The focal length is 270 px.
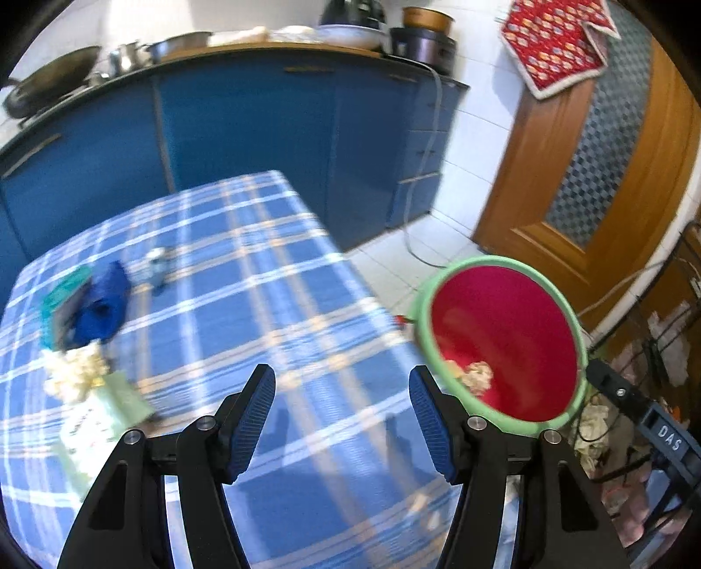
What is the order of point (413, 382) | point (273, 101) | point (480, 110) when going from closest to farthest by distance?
point (413, 382) < point (273, 101) < point (480, 110)

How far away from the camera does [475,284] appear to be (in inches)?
14.22

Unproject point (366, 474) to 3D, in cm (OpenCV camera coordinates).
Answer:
(1.4, 11.1, 14.4)

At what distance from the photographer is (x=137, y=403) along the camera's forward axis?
0.451ft

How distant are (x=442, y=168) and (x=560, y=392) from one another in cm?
130.0

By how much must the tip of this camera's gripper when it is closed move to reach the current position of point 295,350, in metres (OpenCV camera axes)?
(-0.037, 0.004, 0.070)

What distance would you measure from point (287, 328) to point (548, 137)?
1.23 metres

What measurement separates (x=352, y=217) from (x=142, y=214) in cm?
79.5

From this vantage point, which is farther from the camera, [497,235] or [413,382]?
[497,235]

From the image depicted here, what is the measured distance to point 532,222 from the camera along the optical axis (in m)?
0.99

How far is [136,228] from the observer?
29.4 cm

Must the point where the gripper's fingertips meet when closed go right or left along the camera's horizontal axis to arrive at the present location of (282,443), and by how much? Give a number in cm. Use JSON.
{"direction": "left", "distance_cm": 4.0}

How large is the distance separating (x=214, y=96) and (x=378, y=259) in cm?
89.7

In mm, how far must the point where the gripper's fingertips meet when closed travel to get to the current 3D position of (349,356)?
70

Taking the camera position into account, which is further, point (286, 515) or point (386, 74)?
point (386, 74)

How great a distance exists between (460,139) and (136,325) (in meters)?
1.43

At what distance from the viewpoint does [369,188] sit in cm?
96.5

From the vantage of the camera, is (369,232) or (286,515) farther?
(369,232)

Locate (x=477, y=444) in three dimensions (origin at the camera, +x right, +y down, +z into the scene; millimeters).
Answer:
(40, 43, 65)

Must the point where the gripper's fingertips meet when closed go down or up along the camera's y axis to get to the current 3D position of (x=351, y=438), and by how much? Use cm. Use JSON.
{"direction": "down", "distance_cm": 5.6}

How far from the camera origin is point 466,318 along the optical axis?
0.41 meters

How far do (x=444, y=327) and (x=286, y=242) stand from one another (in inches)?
11.43

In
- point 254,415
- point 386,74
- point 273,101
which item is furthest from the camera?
point 386,74

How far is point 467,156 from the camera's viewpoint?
1113 mm

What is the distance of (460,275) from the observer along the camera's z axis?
342 millimetres

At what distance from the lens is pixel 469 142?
3.475 feet

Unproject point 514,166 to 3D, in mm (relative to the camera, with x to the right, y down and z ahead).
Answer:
(745, -584, 907)
